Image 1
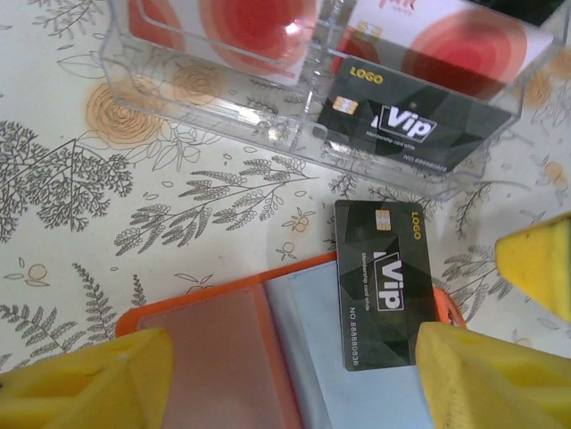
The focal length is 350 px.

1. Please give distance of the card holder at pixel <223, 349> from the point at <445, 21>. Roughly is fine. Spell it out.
One hundred eighty millimetres
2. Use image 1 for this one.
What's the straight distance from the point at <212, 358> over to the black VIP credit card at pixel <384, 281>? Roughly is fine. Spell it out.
Ninety-three millimetres
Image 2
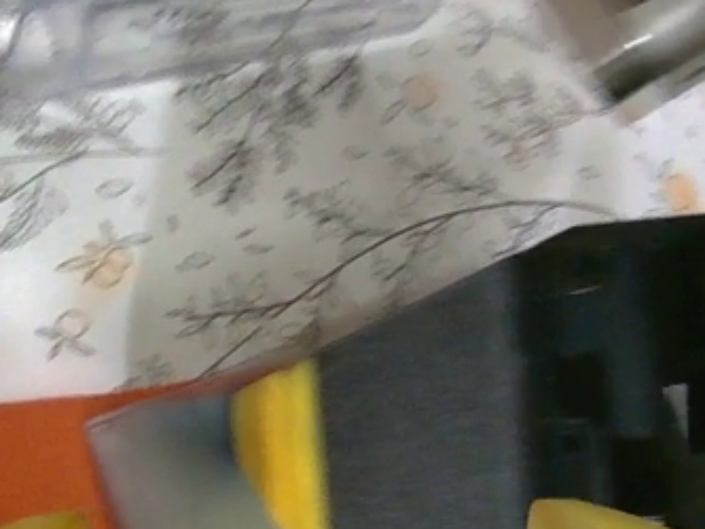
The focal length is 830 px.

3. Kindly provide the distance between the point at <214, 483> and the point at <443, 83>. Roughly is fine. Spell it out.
One hundred twenty-two millimetres
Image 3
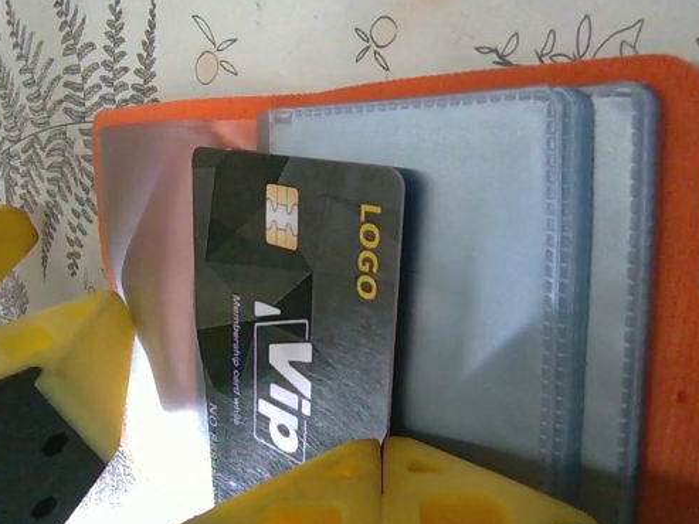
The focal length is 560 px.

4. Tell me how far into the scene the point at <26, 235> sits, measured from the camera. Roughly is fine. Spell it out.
One hundred ninety-four millimetres
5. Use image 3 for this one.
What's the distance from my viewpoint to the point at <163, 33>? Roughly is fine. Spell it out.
One hundred forty-three millimetres
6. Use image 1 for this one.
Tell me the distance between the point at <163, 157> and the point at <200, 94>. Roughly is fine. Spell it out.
Forty-two millimetres
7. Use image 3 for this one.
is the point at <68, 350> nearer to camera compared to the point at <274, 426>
No
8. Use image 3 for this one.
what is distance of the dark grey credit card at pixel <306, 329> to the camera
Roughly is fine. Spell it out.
Ninety-seven millimetres
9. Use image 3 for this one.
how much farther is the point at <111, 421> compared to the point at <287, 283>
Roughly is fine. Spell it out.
Forty-three millimetres
